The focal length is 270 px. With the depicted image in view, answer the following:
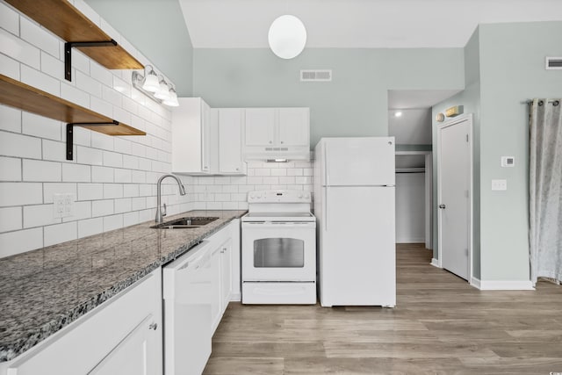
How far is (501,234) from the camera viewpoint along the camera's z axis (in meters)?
3.25

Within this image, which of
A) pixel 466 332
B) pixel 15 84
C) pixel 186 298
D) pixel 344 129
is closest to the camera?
pixel 15 84

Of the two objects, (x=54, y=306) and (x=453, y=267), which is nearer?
(x=54, y=306)

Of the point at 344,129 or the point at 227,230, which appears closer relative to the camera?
the point at 227,230

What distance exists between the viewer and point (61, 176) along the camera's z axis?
1.45 meters

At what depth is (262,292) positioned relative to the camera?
2.81m

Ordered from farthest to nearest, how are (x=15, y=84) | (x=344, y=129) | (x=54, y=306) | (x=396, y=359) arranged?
(x=344, y=129) → (x=396, y=359) → (x=15, y=84) → (x=54, y=306)

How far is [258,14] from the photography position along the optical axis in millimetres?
3246

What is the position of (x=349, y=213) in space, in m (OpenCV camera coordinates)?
(0.69, 0.26, 2.73)

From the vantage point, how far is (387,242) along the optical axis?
2732 millimetres

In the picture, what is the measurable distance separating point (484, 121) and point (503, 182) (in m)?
0.75

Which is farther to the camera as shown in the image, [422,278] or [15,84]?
[422,278]

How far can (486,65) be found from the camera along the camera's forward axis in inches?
129

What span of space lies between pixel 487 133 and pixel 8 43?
4.18 m

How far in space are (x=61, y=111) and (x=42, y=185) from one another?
1.27 feet

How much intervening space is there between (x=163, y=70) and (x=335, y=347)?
115 inches

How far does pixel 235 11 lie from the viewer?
10.6 feet

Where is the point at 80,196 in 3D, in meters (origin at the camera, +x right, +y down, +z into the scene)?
(-1.15, 0.05, 1.57)

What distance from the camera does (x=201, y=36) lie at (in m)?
3.44

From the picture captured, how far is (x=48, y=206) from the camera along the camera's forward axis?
136cm

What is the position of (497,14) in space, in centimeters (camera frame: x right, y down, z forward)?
(252, -202, 320)

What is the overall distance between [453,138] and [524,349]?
2.58m

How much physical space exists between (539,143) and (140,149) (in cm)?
424
